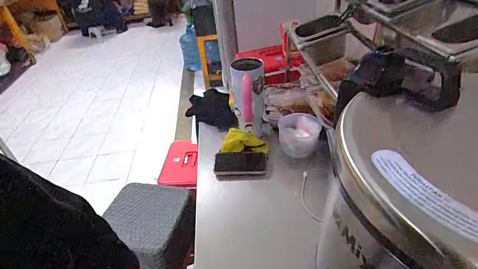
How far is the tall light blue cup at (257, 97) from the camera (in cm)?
88.2
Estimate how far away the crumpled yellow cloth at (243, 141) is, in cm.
90.4
